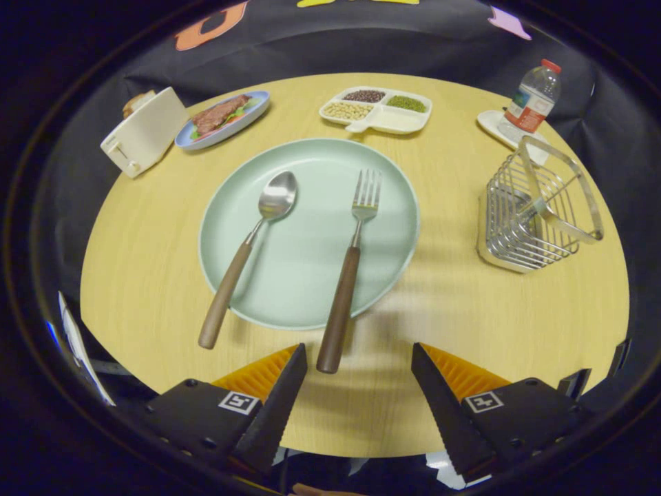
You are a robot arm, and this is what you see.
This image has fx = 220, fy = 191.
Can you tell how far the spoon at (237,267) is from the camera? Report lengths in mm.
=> 171 mm
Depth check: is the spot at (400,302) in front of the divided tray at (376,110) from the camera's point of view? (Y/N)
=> Y
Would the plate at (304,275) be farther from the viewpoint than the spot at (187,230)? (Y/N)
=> N
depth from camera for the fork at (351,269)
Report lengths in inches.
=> 6.6 in
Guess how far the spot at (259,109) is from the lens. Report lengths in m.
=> 0.293 m
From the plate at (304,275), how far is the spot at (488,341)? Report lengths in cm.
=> 17.4 cm
